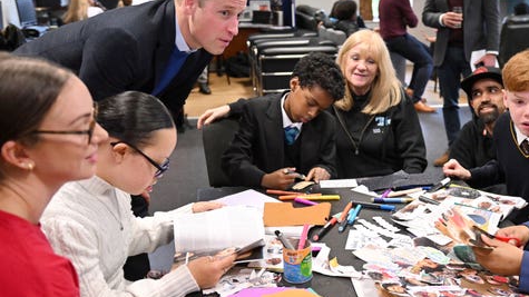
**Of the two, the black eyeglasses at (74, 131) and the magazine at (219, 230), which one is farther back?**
The magazine lies farther out.

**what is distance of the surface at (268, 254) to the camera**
The surface at (268, 254) sits about 2.19 meters away.

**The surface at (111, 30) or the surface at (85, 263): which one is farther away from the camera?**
Farther: the surface at (111, 30)

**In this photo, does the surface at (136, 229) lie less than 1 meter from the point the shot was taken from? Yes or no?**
No.

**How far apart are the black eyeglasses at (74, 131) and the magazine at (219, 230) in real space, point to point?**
They're about 0.69 meters apart.

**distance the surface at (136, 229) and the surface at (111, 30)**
My estimate is 0.72 meters.

